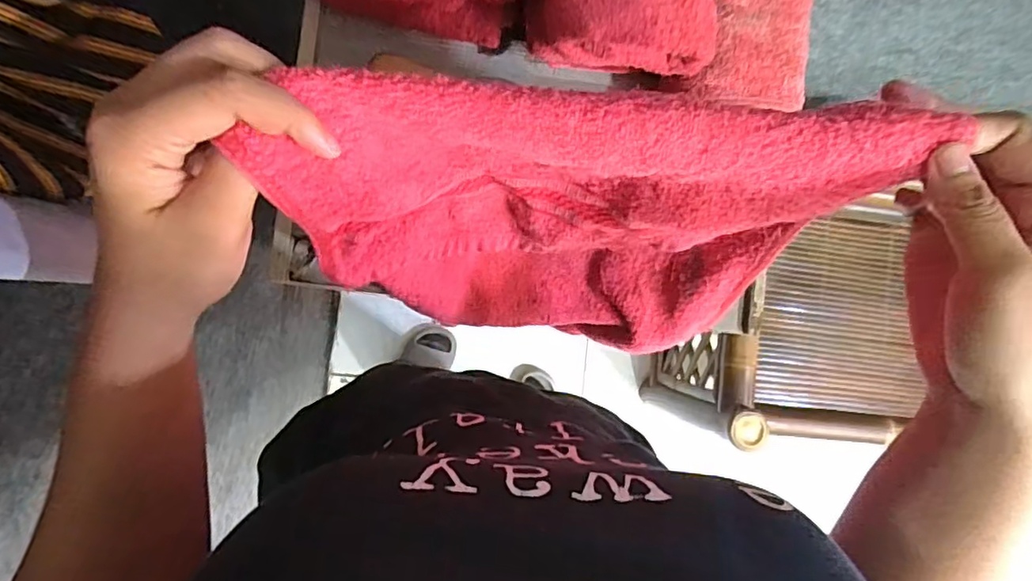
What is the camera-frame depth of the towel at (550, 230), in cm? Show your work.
Opposite edges: (215, 138), (908, 180)
True size across the view ≈ 40.9 cm
Size in the image = √((908 - 215)² + (180 - 138)²) = 694 px
Focal length ≈ 570 px
Distance from the camera = focal length · true size / size in the image = 570 · 40.9 / 694 = 33.6 cm
